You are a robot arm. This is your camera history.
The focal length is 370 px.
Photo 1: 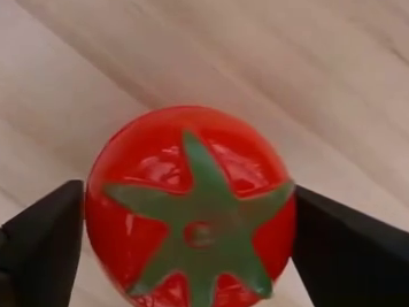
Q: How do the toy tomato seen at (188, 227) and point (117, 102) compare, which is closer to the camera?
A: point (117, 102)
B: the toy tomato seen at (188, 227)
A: B
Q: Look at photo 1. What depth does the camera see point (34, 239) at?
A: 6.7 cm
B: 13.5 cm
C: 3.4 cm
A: A
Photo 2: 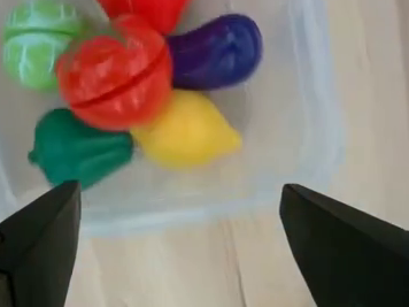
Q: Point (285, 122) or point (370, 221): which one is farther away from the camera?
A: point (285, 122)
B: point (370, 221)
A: A
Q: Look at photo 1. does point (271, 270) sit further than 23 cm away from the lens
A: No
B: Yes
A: A
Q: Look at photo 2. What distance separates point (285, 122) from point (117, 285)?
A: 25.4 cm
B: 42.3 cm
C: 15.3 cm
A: C
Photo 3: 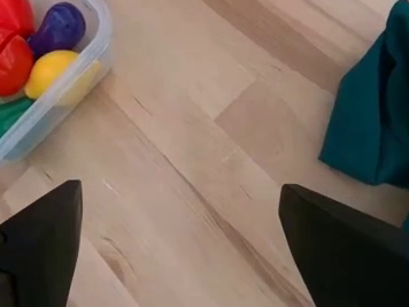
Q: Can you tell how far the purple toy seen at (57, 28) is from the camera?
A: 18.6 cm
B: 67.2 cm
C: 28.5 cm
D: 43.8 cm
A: C
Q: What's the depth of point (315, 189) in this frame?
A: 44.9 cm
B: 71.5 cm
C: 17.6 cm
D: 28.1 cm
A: D
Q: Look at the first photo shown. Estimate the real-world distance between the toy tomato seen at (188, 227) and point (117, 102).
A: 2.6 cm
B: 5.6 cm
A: B
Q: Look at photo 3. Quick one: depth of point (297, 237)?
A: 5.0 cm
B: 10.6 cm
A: B
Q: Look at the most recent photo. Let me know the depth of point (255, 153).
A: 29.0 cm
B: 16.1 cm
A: A
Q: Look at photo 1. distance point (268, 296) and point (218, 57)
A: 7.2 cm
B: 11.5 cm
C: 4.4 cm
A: A
